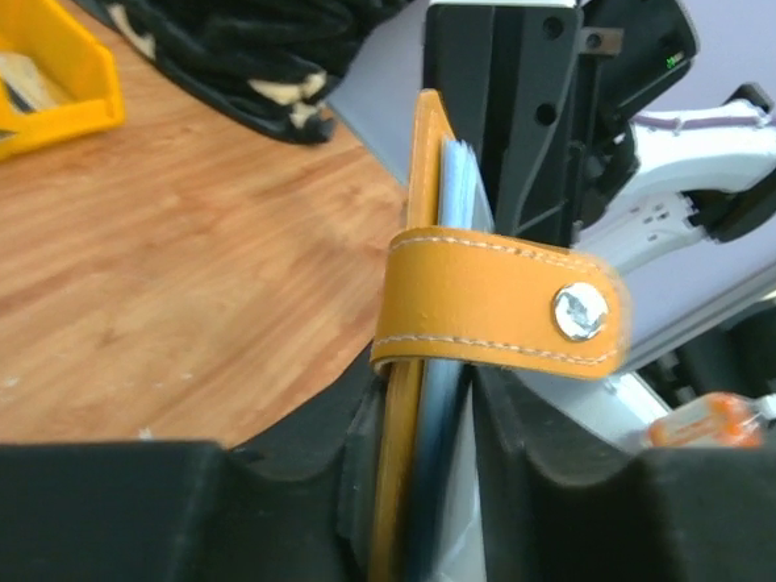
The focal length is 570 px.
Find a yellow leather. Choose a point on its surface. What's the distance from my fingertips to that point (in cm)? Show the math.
Where the fingertips would meet: pixel (434, 344), depth ≈ 14.9 cm
Yellow leather: pixel (475, 283), depth ≈ 10.5 cm
Ahead = object depth − fingertip depth = 10.5 − 14.9 = -4.4 cm
Right of the fingertips ≈ 0.8 cm
Down from the fingertips ≈ -1.7 cm
Straight-line distance = √(ahead² + right² + down²) = √((-4.4)² + 0.8² + (-1.7)²) = 4.8 cm
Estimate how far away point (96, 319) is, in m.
0.470
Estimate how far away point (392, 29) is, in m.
0.863
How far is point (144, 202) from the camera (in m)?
0.563
